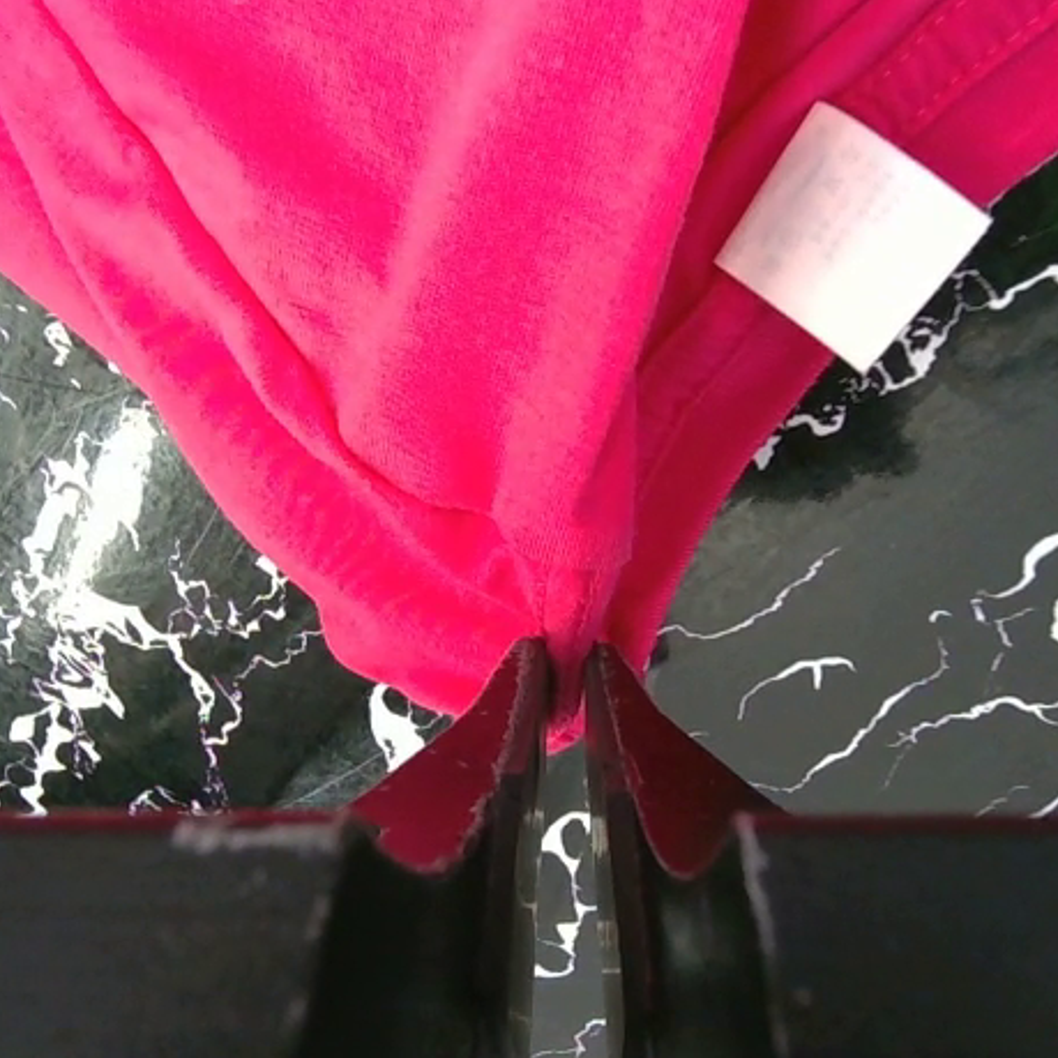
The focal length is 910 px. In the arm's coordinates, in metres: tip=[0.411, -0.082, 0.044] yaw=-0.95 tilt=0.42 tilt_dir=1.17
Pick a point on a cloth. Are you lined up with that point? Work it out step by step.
Cloth: pixel (393, 229)
Where the gripper would land: (563, 657)
Offset right in the picture ≈ -0.029 m
Offset up in the picture ≈ 0.064 m
Picture right, in the arm's axes = (cos(yaw), sin(yaw)) = (cos(-0.95), sin(-0.95)) = (0.582, -0.813)
Picture up, in the arm's axes = (-sin(yaw), cos(yaw)) = (0.813, 0.582)
Move = offset right × picture right + offset up × picture up = -0.029 × (0.582, -0.813) + 0.064 × (0.813, 0.582) = (0.035, 0.061) m
Target = tip + move = (0.411, -0.082) + (0.035, 0.061) = (0.446, -0.021) m
Distance to move = √(0.035² + 0.061²) = 0.070 m
Lined up (within 0.02 m)? 0.070 ≥ 0.02, so no
